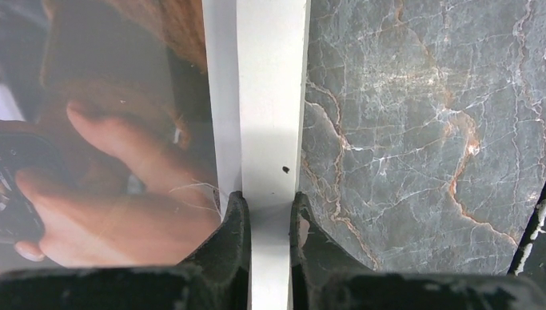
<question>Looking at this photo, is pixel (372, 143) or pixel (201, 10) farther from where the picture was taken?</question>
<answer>pixel (372, 143)</answer>
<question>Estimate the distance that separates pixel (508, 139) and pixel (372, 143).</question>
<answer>6.9 cm</answer>
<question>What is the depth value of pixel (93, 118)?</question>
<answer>18.0 cm</answer>
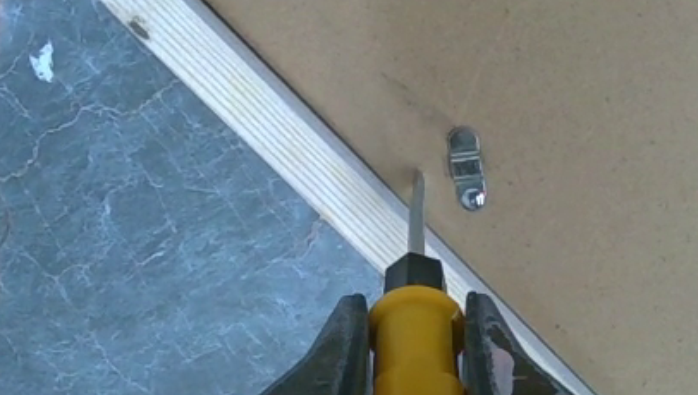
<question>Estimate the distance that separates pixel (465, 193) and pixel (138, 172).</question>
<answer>9.4 cm</answer>
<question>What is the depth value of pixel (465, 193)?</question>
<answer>19.5 cm</answer>
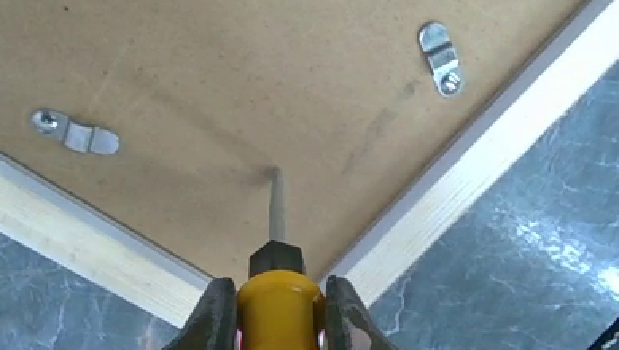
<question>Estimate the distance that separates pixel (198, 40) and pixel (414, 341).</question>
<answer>14.0 cm</answer>
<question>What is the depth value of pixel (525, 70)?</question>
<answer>19.8 cm</answer>
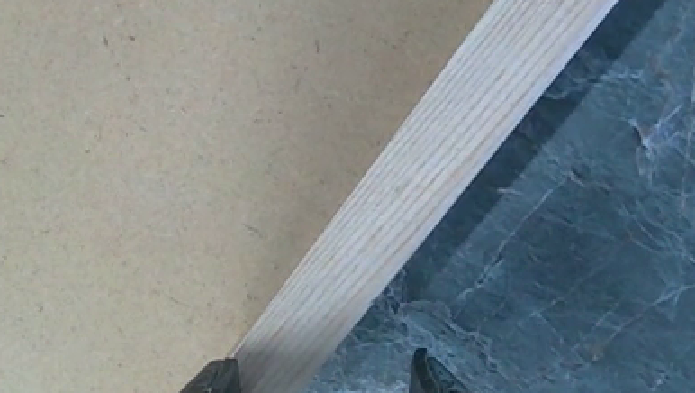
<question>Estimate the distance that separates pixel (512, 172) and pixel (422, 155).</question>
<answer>2.2 cm</answer>
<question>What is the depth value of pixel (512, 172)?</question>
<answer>15.0 cm</answer>
